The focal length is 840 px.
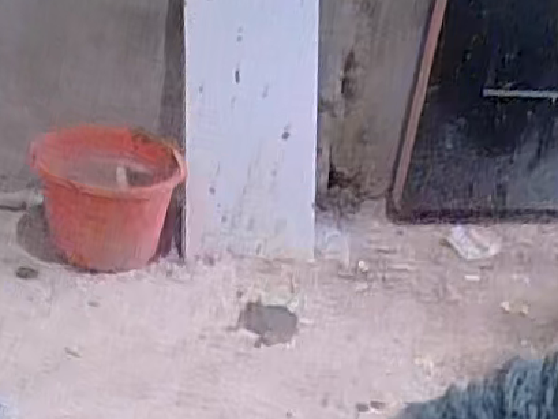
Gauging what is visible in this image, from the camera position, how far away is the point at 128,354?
3.455 feet

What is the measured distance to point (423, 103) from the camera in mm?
1338

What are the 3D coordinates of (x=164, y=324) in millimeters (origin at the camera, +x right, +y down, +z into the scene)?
(-155, 155, 1121)

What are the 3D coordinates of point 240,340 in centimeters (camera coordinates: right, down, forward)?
(-5.1, 17.6, 111.6)

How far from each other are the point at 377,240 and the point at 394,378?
1.267 ft

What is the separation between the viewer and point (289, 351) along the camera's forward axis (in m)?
1.10

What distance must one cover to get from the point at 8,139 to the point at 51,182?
0.28 metres

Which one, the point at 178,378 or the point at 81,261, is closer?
the point at 178,378

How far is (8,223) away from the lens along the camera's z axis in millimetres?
1368

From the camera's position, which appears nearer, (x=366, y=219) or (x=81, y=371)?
(x=81, y=371)

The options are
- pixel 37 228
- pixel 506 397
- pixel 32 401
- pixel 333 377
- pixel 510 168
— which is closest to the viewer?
pixel 506 397

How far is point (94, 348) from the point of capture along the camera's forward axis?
106.4cm

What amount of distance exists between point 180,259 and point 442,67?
1.597 ft

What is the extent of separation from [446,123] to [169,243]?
0.50m

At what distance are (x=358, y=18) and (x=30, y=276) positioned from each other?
716mm

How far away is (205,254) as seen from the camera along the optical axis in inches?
50.37

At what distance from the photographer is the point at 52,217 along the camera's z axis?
1193 millimetres

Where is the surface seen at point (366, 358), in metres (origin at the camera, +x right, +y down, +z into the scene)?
(0.115, 0.197, 1.115)

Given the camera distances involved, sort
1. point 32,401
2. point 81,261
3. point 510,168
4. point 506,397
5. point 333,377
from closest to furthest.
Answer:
point 506,397 < point 32,401 < point 333,377 < point 81,261 < point 510,168

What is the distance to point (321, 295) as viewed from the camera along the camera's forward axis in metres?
1.25

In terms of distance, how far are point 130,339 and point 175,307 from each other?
0.10 m

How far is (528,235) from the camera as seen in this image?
153.1 centimetres
